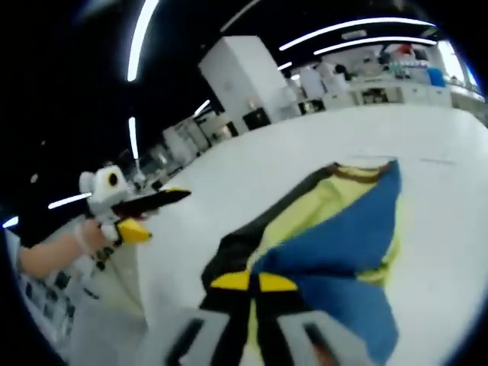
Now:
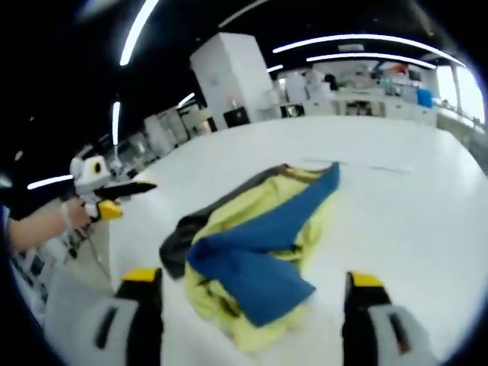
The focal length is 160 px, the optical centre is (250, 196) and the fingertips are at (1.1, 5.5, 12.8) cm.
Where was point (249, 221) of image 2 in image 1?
[316, 236]
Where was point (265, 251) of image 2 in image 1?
[352, 273]
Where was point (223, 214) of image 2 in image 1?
[280, 229]
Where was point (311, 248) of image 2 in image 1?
[394, 262]
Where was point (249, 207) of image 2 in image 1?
[309, 218]
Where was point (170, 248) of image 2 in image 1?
[215, 274]
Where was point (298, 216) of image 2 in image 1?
[378, 226]
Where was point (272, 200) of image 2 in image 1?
[334, 207]
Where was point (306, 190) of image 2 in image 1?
[371, 192]
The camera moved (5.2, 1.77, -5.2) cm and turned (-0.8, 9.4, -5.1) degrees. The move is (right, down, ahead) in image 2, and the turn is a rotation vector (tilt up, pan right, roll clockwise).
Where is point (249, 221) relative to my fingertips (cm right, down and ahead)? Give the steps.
In image 1: (316, 236)
Lens distortion: too large to triangulate
Depth by eye ~ 22.4 cm
Right of the camera = (x - centre x) * depth / focal length = (249 - 250) * 22.4 / 160 = -0.1 cm
Down from the camera = (y - centre y) * depth / focal length = (221 - 196) * 22.4 / 160 = 3.5 cm
From the fingertips = (right, down, depth) - fingertips = (-0.1, 3.5, 22.4) - (1.1, 5.5, 12.8) = (-1.2, -2.0, 9.6) cm
Would the fingertips close on that exact spot? no
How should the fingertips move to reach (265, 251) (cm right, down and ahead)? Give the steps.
In image 1: (352, 273)
Lens distortion: too large to triangulate
Depth by eye ~ 18.1 cm
Right of the camera ~ 1.8 cm
Down from the camera ~ 6.5 cm
From the fingertips = (right, down, depth) - fingertips = (1.8, 6.5, 18.1) - (1.1, 5.5, 12.8) = (0.7, 1.0, 5.3) cm
Would the fingertips close on that exact spot? no
